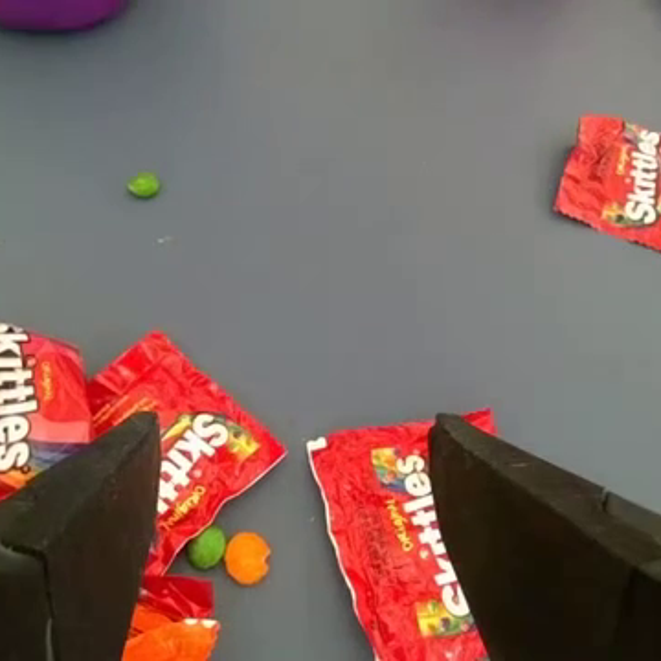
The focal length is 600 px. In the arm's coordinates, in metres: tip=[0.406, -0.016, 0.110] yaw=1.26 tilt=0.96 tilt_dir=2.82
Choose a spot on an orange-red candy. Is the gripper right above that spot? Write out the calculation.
Orange-red candy: at (246, 553)
Going straight down, the gripper lands at: (268, 574)
Gap right in the image ≈ -0.008 m
Gap up in the image ≈ 0.006 m
Image right, in the arm's axes = (cos(yaw), sin(yaw)) = (cos(1.26), sin(1.26)) = (0.306, 0.952)
Image up, in the arm's axes = (-sin(yaw), cos(yaw)) = (-0.952, 0.306)
Move = gap right × image right + gap up × image up = -0.008 × (0.306, 0.952) + 0.006 × (-0.952, 0.306) = (-0.008, -0.006) m
New position = tip + move = (0.406, -0.016) + (-0.008, -0.006) = (0.398, -0.022) m
Length of the move = √((-0.008)² + (-0.006)²) = 0.010 m
Lined up (within 0.02 m)? 0.010 < 0.02, so yes
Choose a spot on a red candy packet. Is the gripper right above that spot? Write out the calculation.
Red candy packet: at (638, 177)
Going straight down, the gripper lands at: (268, 574)
Gap right in the image ≈ 0.193 m
Gap up in the image ≈ 0.192 m
Image right, in the arm's axes = (cos(yaw), sin(yaw)) = (cos(1.26), sin(1.26)) = (0.306, 0.952)
Image up, in the arm's axes = (-sin(yaw), cos(yaw)) = (-0.952, 0.306)
Move = gap right × image right + gap up × image up = 0.193 × (0.306, 0.952) + 0.192 × (-0.952, 0.306) = (-0.124, 0.242) m
New position = tip + move = (0.406, -0.016) + (-0.124, 0.242) = (0.282, 0.226) m
Length of the move = √((-0.124)² + 0.242²) = 0.272 m
Lined up (within 0.02 m)? 0.272 ≥ 0.02, so no
